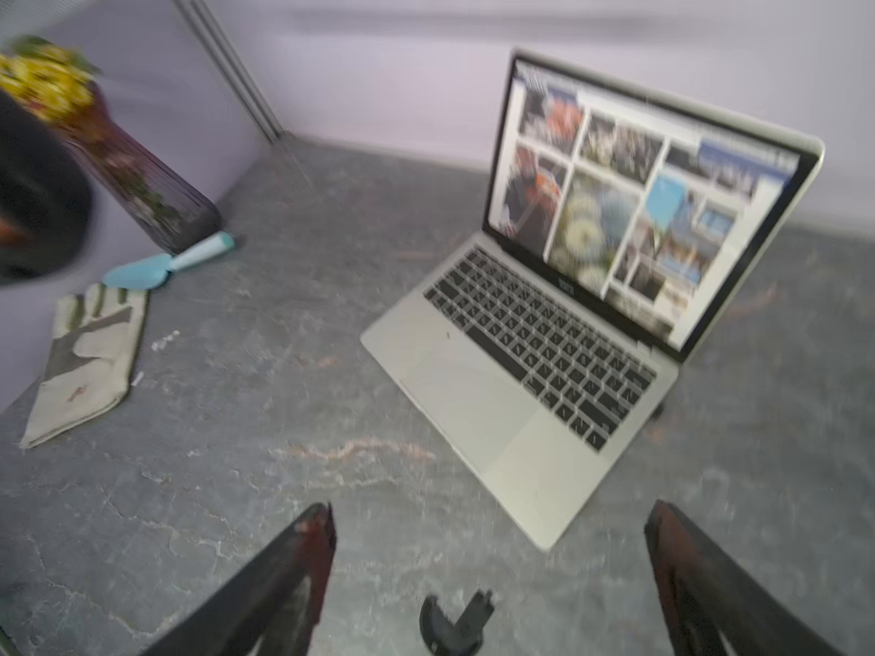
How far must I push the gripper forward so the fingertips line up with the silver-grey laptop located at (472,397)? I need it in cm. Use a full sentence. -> The silver-grey laptop located at (472,397) lies ahead of the gripper tips, along the gripper axis, by 25.6 centimetres.
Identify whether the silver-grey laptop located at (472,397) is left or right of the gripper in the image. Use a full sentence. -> The silver-grey laptop located at (472,397) lies to the gripper's left.
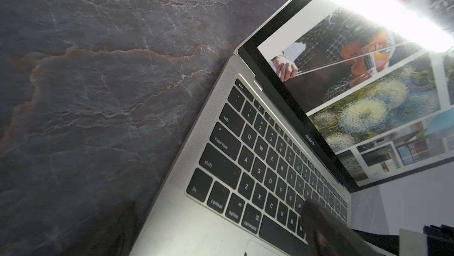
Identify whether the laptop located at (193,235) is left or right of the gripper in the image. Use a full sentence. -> The laptop located at (193,235) lies to the gripper's left.
